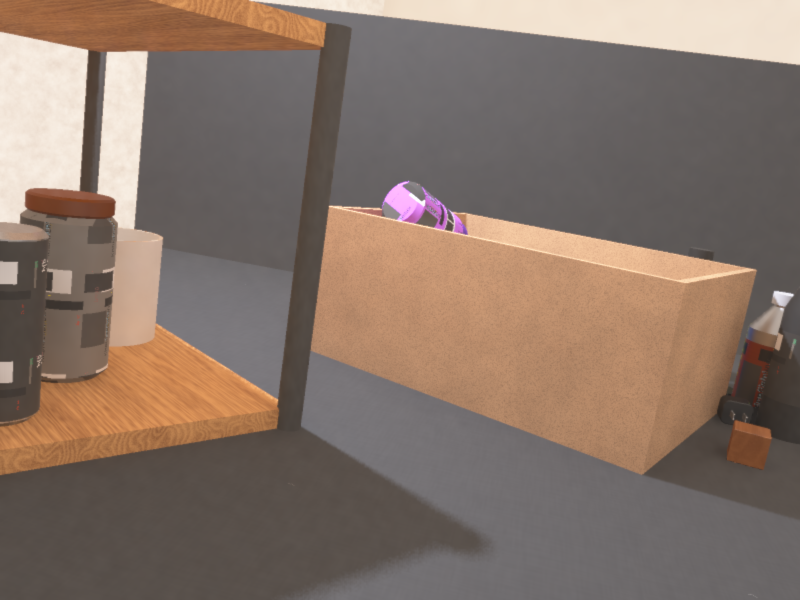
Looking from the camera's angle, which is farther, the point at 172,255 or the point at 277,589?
the point at 172,255

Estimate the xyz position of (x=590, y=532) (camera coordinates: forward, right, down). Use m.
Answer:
(0.506, 0.134, 0.163)

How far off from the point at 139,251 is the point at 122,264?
20 mm

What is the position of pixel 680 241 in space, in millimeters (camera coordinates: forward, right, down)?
(1352, 526, -110)

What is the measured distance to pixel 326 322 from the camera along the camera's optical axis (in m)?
0.829

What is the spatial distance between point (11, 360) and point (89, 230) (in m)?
0.126

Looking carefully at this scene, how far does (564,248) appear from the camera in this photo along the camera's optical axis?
96.0cm

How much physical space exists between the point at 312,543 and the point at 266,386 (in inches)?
11.10

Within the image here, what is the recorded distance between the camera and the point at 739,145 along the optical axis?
1.305 metres

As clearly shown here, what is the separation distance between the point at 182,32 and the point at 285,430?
33.7cm

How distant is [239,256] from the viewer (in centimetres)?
154.0

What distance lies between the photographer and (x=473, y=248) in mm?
707

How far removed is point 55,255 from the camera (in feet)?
1.827

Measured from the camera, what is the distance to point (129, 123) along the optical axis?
390.8 centimetres

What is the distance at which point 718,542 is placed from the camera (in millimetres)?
520

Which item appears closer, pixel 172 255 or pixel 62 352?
pixel 62 352

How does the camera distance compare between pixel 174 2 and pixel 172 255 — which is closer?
pixel 174 2
